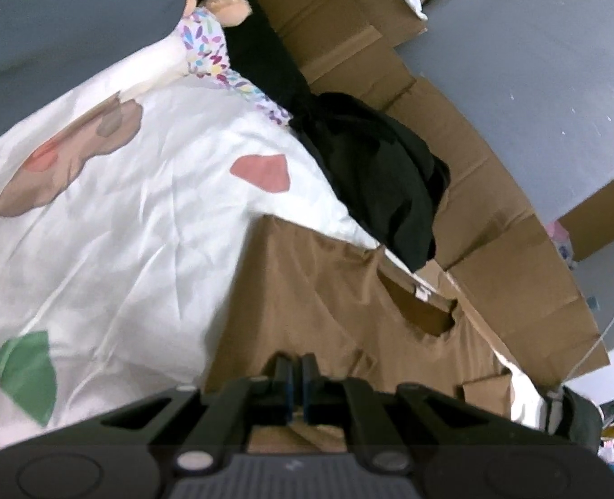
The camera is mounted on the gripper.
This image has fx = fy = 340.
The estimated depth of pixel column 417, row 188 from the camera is 469 mm.
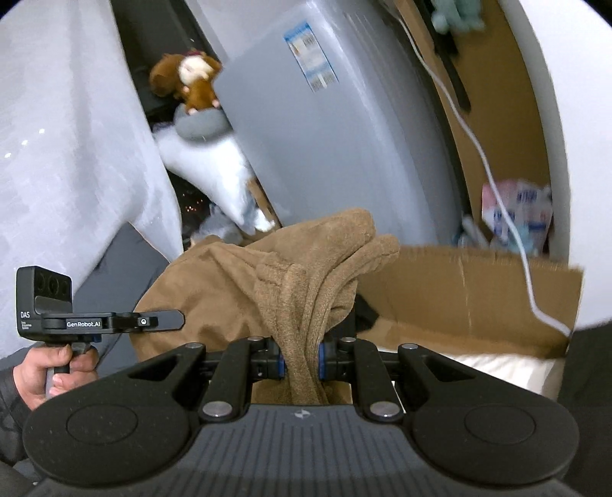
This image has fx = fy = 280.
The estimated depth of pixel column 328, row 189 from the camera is 673 mm.
